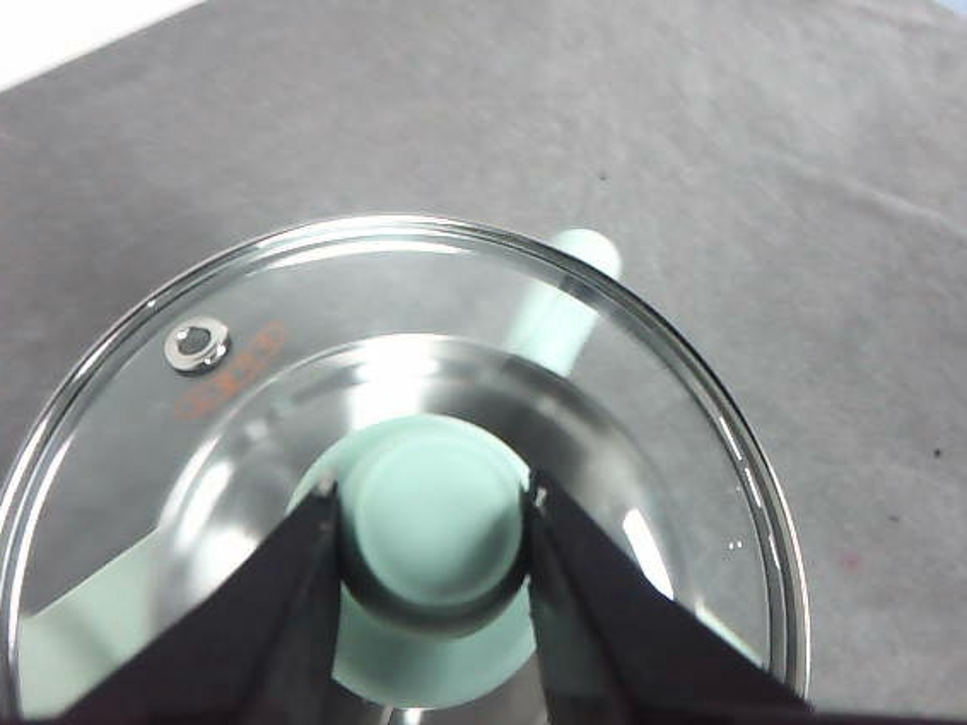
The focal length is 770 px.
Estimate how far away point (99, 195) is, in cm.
44.6
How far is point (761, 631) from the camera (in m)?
0.153
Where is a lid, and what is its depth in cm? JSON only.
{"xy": [426, 353], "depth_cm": 18.4}
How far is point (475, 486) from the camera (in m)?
0.110
